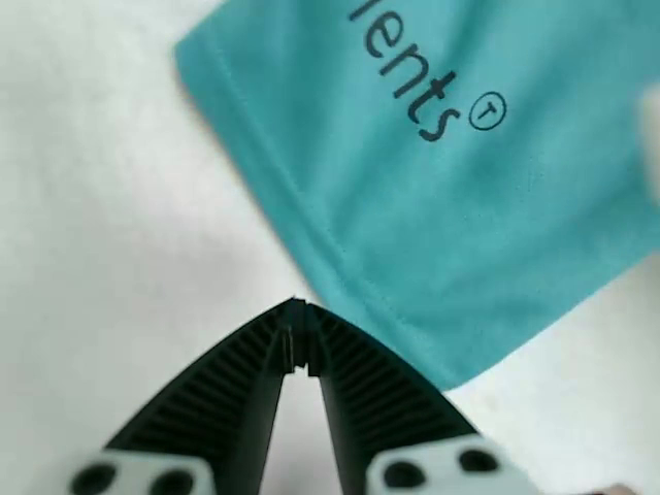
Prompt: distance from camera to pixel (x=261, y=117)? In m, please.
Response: It's roughly 0.157 metres from the lens.

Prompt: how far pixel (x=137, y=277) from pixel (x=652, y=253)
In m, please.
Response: My estimate is 0.177 metres.

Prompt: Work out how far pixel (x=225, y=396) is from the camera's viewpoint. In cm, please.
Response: 9.1 centimetres.

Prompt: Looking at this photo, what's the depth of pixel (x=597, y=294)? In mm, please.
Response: About 153 millimetres from the camera.

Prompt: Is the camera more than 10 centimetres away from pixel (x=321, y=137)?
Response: yes

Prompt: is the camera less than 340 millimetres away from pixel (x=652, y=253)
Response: yes

